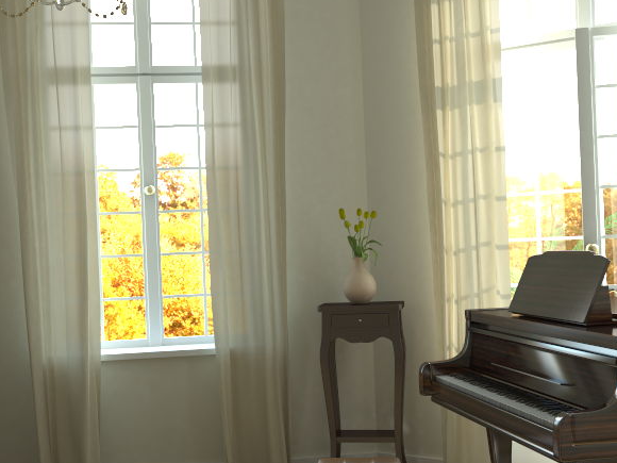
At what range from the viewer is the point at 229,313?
6076 millimetres

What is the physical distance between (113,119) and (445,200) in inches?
90.1

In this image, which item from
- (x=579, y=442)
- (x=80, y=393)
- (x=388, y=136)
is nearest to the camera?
(x=579, y=442)

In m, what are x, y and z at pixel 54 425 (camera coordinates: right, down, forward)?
(-1.58, 1.21, 5.81)

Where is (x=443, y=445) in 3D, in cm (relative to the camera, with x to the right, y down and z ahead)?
(83, 132, 583)

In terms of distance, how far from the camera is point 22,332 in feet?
19.3

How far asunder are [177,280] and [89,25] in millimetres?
1817

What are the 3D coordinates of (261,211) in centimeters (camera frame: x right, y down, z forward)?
(-30, -13, 599)

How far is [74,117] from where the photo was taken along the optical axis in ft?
18.9

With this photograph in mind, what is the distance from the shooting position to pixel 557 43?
5.92m

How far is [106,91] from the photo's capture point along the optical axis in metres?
6.34

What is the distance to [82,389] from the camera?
18.6 ft

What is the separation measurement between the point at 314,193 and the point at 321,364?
1160 mm

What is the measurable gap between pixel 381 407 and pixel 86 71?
2.89 m

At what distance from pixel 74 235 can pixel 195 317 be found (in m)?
1.09

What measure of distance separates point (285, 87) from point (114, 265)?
1654mm

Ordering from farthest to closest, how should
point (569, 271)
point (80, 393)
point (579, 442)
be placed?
point (80, 393) → point (569, 271) → point (579, 442)

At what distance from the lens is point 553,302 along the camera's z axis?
3909 mm

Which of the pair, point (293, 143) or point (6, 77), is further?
point (293, 143)

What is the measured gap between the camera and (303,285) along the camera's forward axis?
625 centimetres

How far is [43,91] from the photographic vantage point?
5803mm

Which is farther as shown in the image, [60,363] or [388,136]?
[388,136]
